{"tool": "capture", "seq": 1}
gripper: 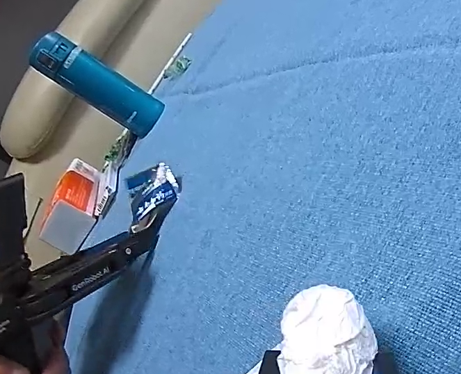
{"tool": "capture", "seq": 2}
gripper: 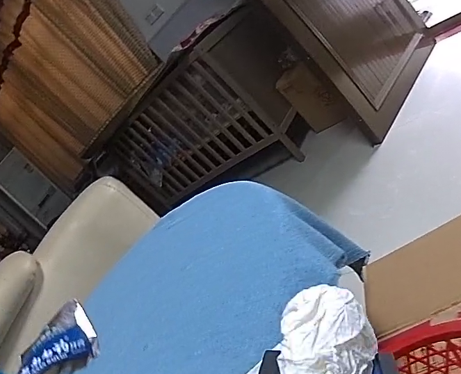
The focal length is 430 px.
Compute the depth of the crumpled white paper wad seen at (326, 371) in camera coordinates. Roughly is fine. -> roughly 94 millimetres
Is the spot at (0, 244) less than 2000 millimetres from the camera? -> nope
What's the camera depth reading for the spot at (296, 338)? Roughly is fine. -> roughly 104 millimetres
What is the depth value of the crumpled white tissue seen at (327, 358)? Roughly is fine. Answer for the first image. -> roughly 96 millimetres
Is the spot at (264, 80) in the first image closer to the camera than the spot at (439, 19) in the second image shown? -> yep
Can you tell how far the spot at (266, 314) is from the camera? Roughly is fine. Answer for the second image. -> roughly 363 millimetres
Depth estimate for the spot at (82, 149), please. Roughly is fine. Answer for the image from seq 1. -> roughly 868 millimetres
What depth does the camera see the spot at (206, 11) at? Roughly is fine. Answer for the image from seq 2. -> roughly 2676 millimetres
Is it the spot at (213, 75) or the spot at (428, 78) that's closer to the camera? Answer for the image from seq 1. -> the spot at (428, 78)
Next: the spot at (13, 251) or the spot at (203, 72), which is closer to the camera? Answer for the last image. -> the spot at (203, 72)
